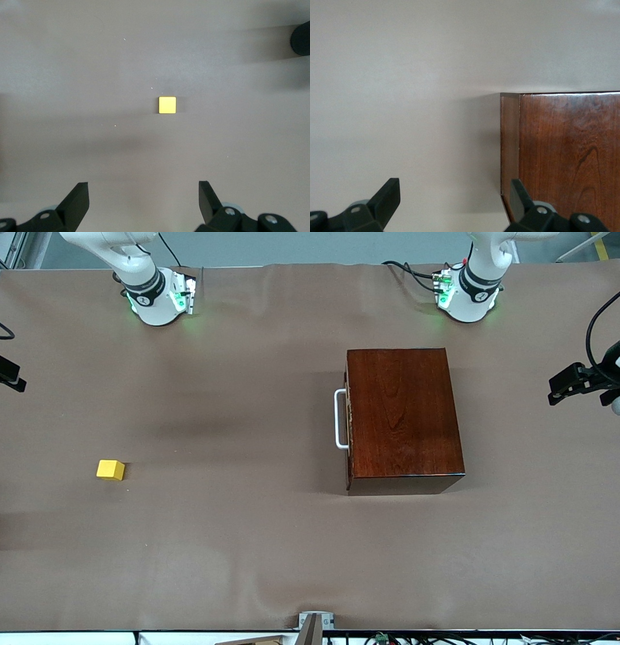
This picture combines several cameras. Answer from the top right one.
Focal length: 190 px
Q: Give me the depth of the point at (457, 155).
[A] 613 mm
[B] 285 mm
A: A
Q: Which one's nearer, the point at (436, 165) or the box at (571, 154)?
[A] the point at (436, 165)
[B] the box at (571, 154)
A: B
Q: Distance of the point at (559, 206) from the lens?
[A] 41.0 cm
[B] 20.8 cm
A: A
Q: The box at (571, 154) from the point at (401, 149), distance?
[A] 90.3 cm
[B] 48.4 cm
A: B
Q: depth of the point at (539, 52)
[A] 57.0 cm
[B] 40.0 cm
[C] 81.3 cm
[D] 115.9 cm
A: A
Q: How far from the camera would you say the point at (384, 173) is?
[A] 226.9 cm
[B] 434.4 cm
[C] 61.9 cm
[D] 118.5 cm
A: C
